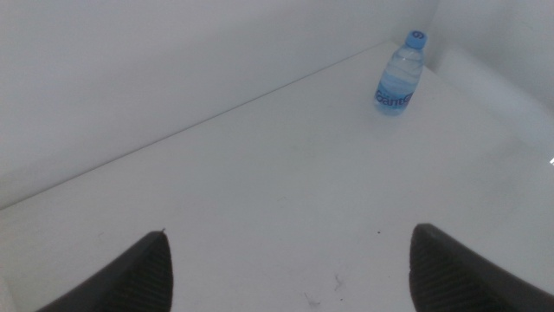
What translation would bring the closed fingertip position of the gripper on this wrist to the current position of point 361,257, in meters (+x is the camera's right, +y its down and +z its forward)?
(0.122, 0.120, 0.463)

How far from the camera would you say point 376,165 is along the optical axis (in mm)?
688

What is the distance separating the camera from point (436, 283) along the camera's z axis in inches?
4.01

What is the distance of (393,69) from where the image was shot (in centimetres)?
67.2

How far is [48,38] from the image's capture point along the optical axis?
466 millimetres

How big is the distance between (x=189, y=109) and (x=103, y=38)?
0.688 feet

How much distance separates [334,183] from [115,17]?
410 mm

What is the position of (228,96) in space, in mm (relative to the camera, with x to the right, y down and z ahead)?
(-90, -110, 727)

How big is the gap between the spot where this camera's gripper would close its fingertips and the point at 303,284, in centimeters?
46.3

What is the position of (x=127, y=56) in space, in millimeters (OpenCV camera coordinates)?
(-207, -138, 547)

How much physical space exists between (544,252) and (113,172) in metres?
0.694

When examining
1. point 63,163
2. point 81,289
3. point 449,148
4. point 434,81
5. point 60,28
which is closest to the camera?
point 81,289

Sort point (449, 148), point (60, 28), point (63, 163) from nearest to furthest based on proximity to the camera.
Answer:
point (60, 28)
point (63, 163)
point (449, 148)

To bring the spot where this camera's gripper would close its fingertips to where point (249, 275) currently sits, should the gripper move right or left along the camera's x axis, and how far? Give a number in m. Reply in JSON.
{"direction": "left", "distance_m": 0.042}

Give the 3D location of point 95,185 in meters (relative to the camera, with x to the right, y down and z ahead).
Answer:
(-0.295, 0.048, 0.642)

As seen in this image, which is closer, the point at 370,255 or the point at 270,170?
the point at 370,255

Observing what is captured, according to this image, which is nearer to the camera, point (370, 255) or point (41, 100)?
point (41, 100)

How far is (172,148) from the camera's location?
0.702m

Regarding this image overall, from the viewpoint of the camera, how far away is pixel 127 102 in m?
0.605

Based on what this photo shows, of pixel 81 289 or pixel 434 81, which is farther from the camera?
pixel 434 81

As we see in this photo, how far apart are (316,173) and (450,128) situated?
0.906 ft

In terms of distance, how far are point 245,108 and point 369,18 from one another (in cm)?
31.7

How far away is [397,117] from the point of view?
0.759 m

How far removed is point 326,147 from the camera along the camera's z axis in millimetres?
714

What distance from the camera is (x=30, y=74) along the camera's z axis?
48.2cm

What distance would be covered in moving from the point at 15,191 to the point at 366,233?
1.772ft

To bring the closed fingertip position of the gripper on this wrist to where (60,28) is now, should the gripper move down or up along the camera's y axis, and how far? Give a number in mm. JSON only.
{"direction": "up", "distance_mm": 182}
